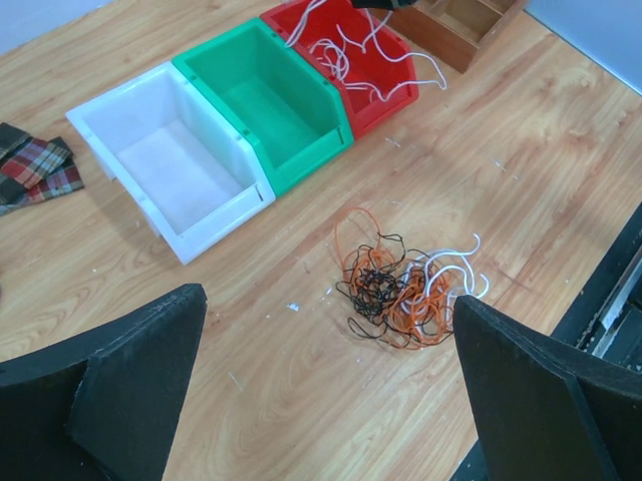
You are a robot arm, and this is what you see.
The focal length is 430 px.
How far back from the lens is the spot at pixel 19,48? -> Roughly 54.3 centimetres.
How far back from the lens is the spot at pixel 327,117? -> Roughly 50.6 centimetres.
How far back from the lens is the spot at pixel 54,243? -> Roughly 45.1 centimetres.
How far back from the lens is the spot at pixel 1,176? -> Roughly 45.7 centimetres.
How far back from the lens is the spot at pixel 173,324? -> Roughly 12.2 centimetres.
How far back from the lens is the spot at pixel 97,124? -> Roughly 44.8 centimetres.
